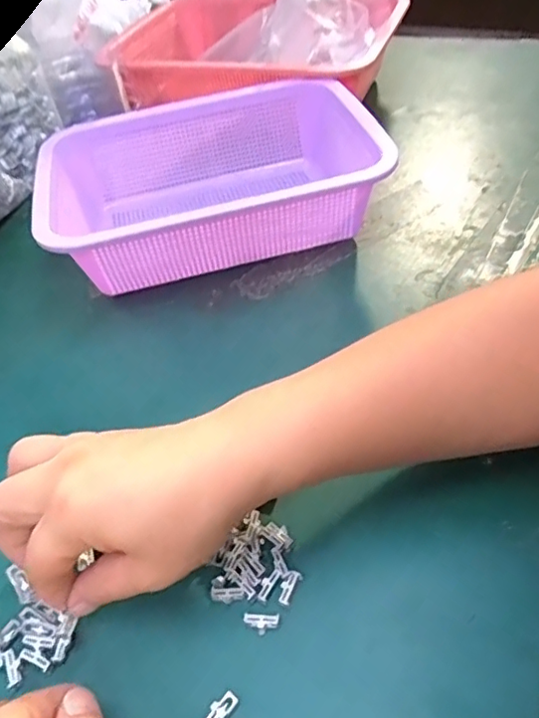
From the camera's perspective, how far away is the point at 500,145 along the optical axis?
0.528m

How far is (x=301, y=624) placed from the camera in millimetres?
265

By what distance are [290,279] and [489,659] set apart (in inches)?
11.13

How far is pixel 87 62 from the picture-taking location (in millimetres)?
608

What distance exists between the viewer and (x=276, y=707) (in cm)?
24.1

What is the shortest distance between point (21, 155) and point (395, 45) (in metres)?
0.447

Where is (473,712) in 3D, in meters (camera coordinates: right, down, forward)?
(0.085, 0.148, 0.236)

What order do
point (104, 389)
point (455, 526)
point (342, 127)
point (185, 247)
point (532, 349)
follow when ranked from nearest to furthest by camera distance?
point (532, 349) < point (455, 526) < point (104, 389) < point (185, 247) < point (342, 127)

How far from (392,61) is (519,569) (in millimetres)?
588

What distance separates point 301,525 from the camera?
0.292m

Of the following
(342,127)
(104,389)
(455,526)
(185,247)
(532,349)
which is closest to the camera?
(532,349)

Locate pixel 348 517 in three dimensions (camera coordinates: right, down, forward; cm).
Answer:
(4.1, 8.2, 29.2)

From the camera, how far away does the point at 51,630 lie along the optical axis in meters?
0.269

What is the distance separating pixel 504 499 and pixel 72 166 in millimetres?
423

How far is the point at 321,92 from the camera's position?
495 mm

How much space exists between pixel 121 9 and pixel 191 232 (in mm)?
432

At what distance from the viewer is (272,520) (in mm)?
296

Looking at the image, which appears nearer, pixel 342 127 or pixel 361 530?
pixel 361 530

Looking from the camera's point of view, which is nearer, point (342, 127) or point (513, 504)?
point (513, 504)

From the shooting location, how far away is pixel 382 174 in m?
0.396

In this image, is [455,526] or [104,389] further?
[104,389]

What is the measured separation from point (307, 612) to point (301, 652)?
0.058 ft

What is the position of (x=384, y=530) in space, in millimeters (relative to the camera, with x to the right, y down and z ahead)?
(59, 88, 289)
